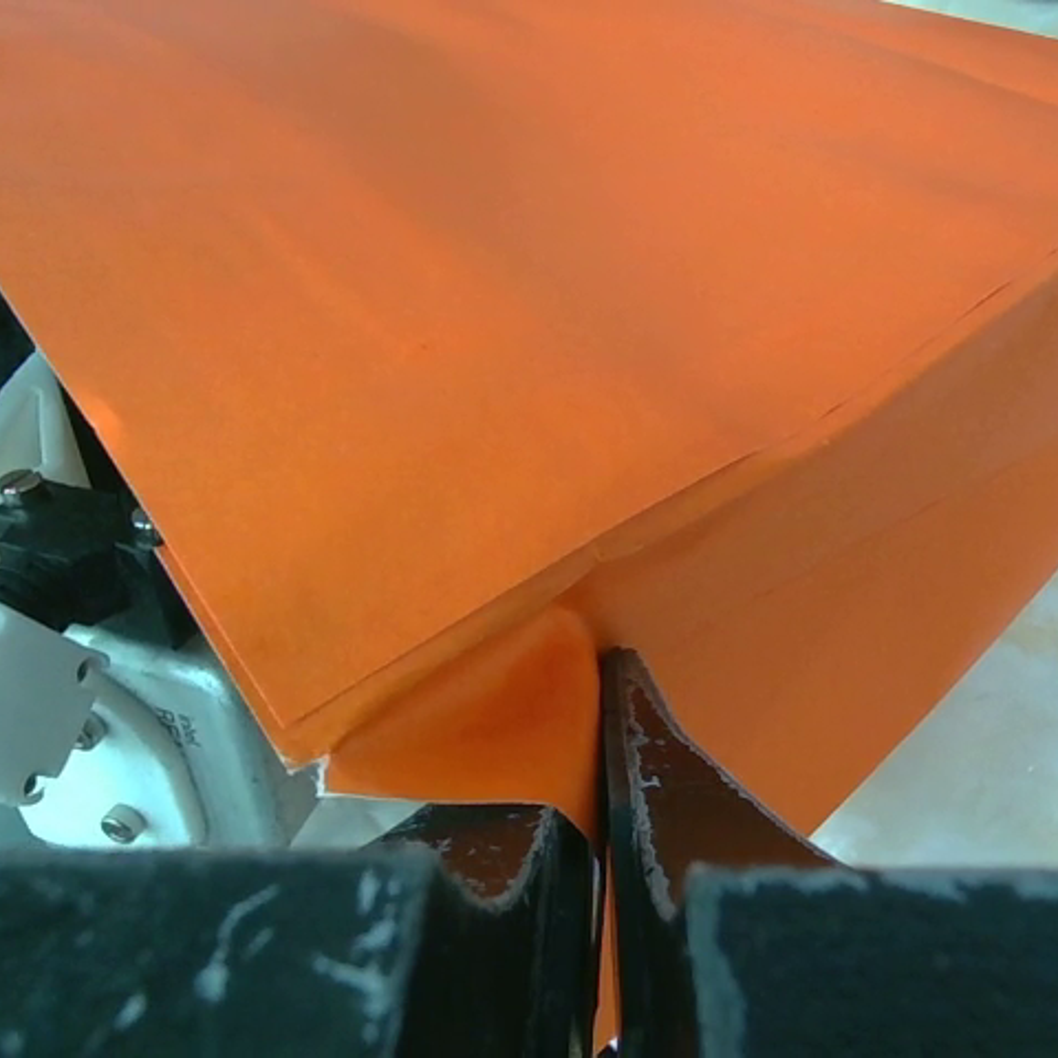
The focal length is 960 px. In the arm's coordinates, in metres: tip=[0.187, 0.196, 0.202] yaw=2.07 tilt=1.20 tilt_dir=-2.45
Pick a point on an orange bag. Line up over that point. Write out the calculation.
Orange bag: at (644, 325)
Spot straight below the gripper: (603, 666)
Offset right in the picture ≈ 0.013 m
Offset up in the picture ≈ 0.050 m
Picture right, in the arm's axes = (cos(yaw), sin(yaw)) = (cos(2.07), sin(2.07)) = (-0.479, 0.878)
Picture up, in the arm's axes = (-sin(yaw), cos(yaw)) = (-0.878, -0.479)
Move = offset right × picture right + offset up × picture up = 0.013 × (-0.479, 0.878) + 0.050 × (-0.878, -0.479) = (-0.050, -0.013) m
Goal = tip + move = (0.187, 0.196) + (-0.050, -0.013) = (0.137, 0.183) m
Distance to move = √((-0.050)² + (-0.013)²) = 0.052 m
Already lined up (within 0.02 m)? 0.052 ≥ 0.02, so no
